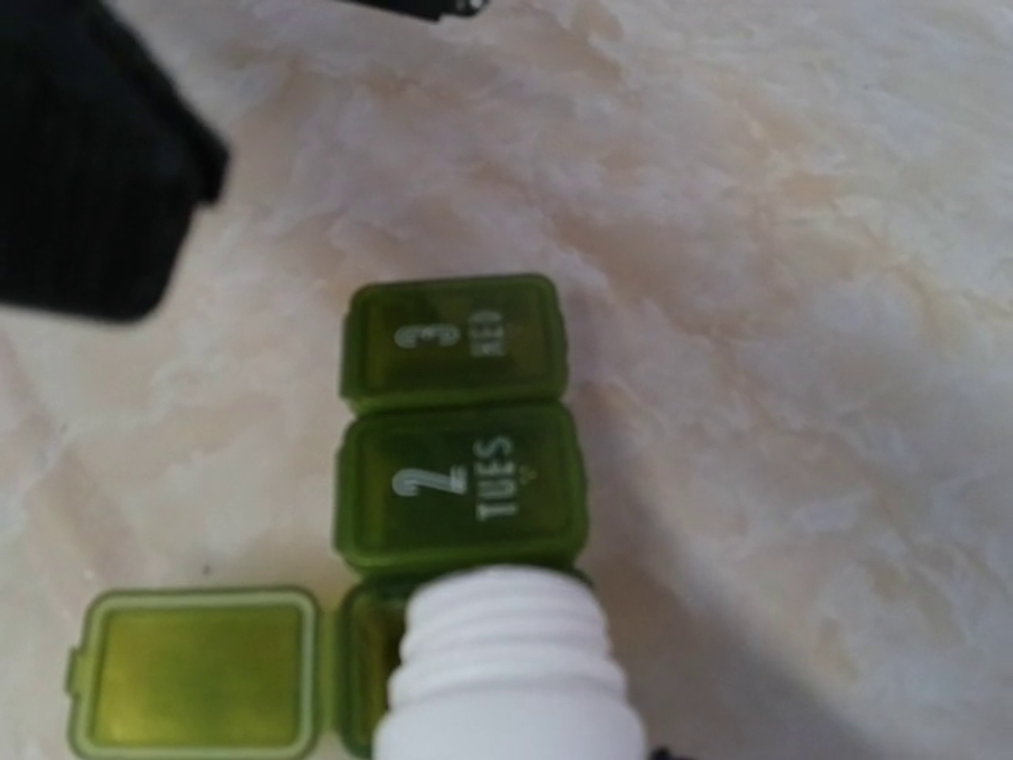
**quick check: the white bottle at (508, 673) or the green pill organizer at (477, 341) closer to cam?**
Pretty sure it's the white bottle.

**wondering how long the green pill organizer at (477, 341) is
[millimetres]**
About 41 mm, I think.

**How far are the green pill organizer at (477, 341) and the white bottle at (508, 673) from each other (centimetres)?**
Roughly 7.4 cm in a straight line.

